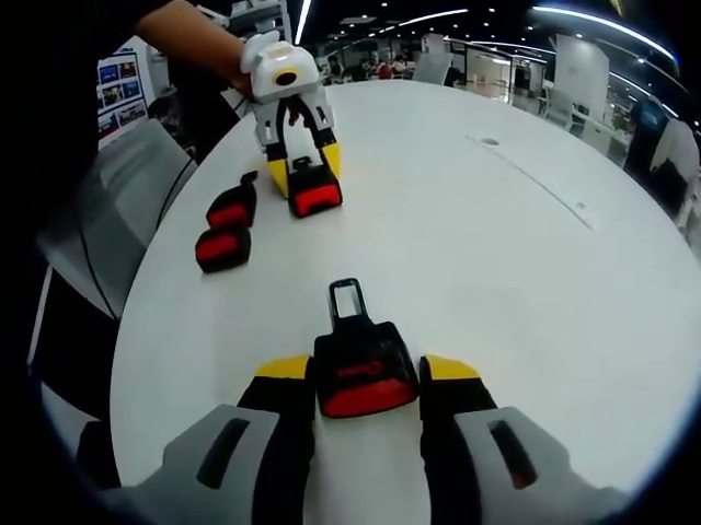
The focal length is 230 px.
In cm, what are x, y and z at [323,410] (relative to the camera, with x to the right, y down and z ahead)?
(-1.6, 7.3, 9.2)

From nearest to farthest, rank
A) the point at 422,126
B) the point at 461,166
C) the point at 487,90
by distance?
the point at 461,166, the point at 422,126, the point at 487,90

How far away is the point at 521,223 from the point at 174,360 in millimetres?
358

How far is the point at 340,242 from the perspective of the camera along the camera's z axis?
0.21 metres

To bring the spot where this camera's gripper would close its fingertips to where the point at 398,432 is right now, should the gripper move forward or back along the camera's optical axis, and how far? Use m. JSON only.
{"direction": "back", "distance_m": 0.026}

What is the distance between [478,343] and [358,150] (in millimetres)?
335

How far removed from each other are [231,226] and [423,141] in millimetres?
342

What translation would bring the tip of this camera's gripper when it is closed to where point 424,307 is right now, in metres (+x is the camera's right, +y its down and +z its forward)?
(0.042, -0.027, 0.028)

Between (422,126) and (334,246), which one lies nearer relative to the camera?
(334,246)

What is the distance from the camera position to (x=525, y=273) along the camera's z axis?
0.522ft

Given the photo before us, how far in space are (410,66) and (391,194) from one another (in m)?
5.80

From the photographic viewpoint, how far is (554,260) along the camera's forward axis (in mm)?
163

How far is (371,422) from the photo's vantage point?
4.14 inches

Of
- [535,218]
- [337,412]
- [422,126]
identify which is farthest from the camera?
[422,126]

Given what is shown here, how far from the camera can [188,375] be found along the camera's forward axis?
0.12 meters

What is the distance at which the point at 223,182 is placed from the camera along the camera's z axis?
34.8 cm

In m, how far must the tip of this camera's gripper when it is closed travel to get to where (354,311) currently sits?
0.04

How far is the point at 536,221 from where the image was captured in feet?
0.66

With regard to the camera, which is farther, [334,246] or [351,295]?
[334,246]

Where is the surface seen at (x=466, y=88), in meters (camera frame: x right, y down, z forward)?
(2.642, -4.144, 4.067)

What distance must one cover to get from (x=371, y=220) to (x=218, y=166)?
1.358 ft

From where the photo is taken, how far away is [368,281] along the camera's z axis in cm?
17.4

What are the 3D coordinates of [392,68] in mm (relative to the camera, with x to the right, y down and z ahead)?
(806, -4393, 4003)

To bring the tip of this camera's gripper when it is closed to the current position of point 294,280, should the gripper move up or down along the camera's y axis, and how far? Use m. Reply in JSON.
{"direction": "up", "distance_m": 0.043}

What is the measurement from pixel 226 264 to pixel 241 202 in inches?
2.87

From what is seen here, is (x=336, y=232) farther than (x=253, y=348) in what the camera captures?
Yes

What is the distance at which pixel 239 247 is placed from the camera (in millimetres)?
186
